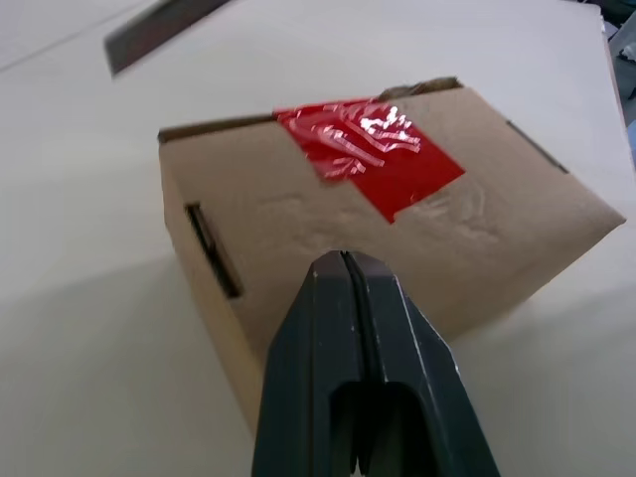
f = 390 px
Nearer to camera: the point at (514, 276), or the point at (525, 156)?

In the depth comparison of the point at (514, 276) and the point at (525, 156), the closer one is the point at (514, 276).

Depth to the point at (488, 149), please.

The camera depth at the point at (488, 149) is 15.2cm.

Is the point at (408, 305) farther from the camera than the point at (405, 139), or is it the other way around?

Between the point at (408, 305) and the point at (405, 139), the greater distance from the camera belongs to the point at (405, 139).

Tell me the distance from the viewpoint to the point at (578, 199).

The camera sees the point at (578, 199) at a depth of 14.6cm.

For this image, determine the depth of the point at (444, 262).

The range from the camera to the point at (444, 262) is 11.5cm.

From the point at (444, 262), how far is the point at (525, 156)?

The Euclidean distance from the point at (444, 262) to the point at (525, 156) measures 7.3cm.

